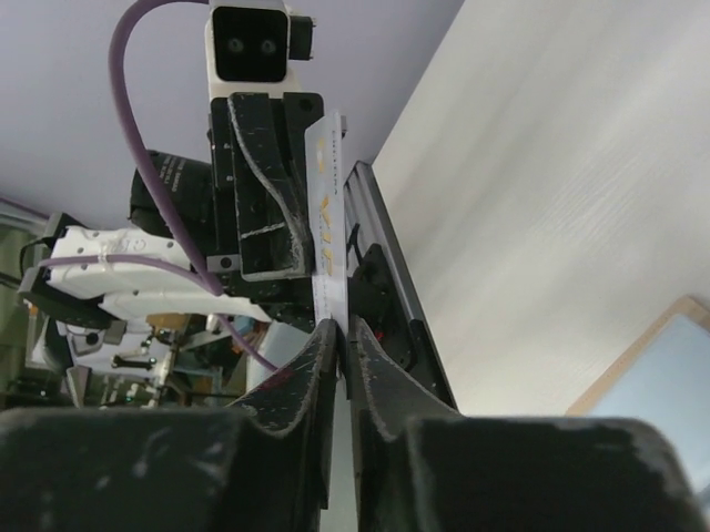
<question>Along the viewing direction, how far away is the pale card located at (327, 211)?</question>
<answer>approx. 5.6 inches</answer>
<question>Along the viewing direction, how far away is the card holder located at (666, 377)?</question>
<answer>approx. 8.7 inches</answer>
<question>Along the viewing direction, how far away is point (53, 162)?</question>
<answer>approx. 25.7 inches</answer>
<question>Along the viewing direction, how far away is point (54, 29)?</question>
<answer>approx. 21.0 inches</answer>
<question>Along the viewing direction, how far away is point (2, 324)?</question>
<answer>approx. 96.2 inches</answer>
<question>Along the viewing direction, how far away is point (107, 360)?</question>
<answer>approx. 111.0 inches</answer>
